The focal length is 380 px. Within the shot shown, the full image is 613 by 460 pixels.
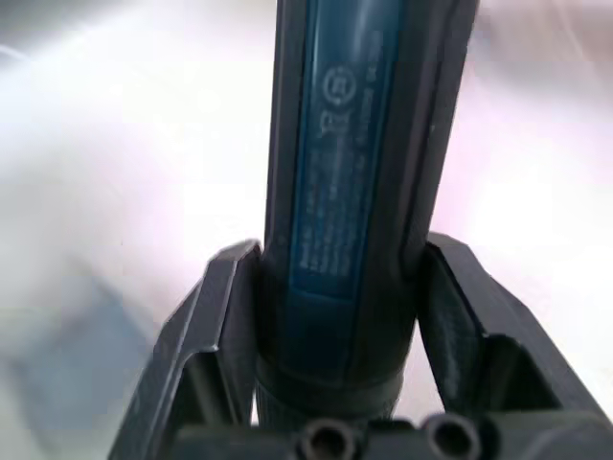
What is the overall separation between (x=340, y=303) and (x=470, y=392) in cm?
2.7

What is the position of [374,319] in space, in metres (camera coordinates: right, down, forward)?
(0.013, 0.018, 0.075)

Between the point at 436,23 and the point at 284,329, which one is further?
the point at 284,329

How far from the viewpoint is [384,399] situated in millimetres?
86

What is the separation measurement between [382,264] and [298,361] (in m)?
0.029

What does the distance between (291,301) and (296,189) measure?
0.075ft

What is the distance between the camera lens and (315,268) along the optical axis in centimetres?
7.1

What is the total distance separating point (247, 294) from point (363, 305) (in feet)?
0.079

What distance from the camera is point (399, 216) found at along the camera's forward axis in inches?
2.66

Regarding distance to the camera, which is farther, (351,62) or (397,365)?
(397,365)

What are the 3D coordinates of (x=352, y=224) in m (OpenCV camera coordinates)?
(0.008, -0.001, 0.066)

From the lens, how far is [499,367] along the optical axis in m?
0.061

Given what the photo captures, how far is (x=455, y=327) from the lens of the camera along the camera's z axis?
6.6 centimetres

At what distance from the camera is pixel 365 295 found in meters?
0.072

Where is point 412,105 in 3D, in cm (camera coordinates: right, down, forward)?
(1.7, -2.0, 6.1)

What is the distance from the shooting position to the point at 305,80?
0.205ft

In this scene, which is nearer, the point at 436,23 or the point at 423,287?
the point at 436,23

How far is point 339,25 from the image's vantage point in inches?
2.29

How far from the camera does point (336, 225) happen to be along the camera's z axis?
67 mm

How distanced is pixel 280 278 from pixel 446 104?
0.045 metres
